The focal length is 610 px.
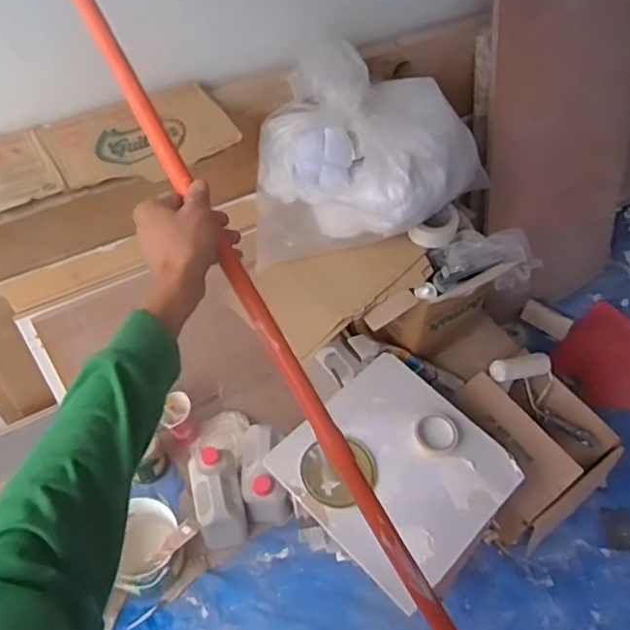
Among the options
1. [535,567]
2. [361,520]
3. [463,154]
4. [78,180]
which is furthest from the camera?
[535,567]

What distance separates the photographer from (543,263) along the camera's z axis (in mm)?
2038

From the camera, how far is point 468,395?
158.4 cm

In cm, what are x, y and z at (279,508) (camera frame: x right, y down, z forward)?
(-8.4, 45.9, 145.8)

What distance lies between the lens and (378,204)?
49.45 inches

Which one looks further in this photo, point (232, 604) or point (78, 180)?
point (232, 604)

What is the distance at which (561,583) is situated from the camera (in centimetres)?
155.4

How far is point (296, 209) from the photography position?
1.43 m

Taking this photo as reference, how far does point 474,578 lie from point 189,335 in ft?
3.18

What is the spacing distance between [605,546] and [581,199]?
1085 mm

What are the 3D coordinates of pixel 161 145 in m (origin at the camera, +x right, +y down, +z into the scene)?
(-0.152, -0.167, 0.606)

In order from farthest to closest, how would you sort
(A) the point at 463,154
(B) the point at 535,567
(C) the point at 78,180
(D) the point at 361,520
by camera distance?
(B) the point at 535,567 → (A) the point at 463,154 → (D) the point at 361,520 → (C) the point at 78,180

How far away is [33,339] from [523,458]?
1181 millimetres

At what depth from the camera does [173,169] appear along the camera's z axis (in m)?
0.60

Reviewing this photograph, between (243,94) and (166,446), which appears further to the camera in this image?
(166,446)

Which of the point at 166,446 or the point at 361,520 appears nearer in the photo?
the point at 361,520

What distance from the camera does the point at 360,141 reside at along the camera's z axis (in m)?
1.29

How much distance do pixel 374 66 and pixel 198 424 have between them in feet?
3.42

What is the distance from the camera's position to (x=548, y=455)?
1435 millimetres

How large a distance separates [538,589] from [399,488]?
536 mm

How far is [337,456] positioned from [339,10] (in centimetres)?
106.2

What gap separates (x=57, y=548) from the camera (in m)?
0.38

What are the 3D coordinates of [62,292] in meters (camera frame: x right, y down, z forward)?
(-0.569, -0.051, 1.384)
